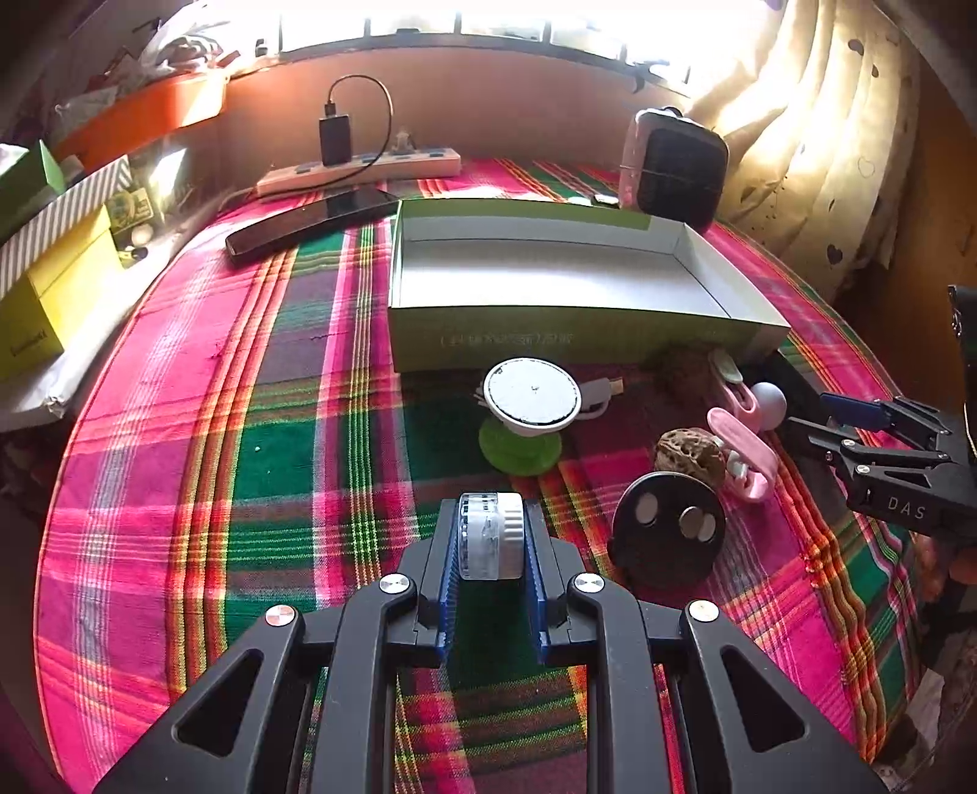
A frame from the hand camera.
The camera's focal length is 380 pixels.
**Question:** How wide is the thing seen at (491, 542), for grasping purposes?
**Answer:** 0.7 inches

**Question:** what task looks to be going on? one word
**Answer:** Tidying

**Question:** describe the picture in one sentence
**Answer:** A black two-jaw gripper holds a small clear and white item above a bright plaid cloth, with an open green and white box, a phone, a power strip and assorted small objects around it.

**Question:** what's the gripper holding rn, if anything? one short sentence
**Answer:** It is holding a small clear round container with a white ribbed end.

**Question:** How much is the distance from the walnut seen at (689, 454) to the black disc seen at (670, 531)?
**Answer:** 1.2 inches

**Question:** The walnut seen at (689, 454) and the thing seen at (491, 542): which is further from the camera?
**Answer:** the walnut

